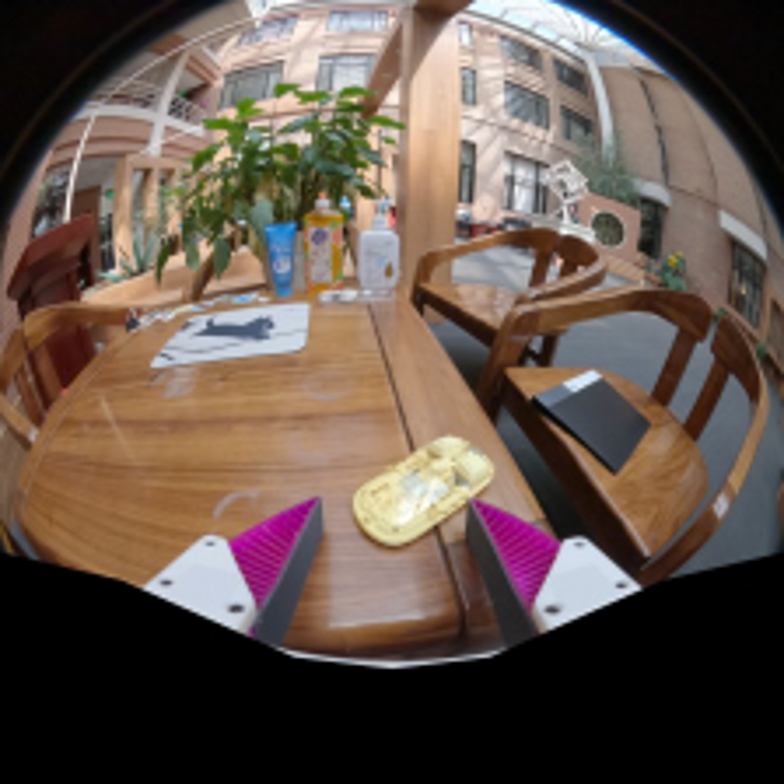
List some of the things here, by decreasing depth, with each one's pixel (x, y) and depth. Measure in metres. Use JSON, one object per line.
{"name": "wooden chair", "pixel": [481, 313], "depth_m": 1.006}
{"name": "white pump bottle", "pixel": [376, 246], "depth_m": 0.579}
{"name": "black folder", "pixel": [586, 404], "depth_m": 0.576}
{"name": "blue tube", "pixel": [278, 236], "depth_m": 0.541}
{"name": "yellow liquid bottle", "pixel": [323, 225], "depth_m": 0.532}
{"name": "white placemat", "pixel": [271, 330], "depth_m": 0.451}
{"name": "yellow tray", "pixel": [435, 481], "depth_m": 0.210}

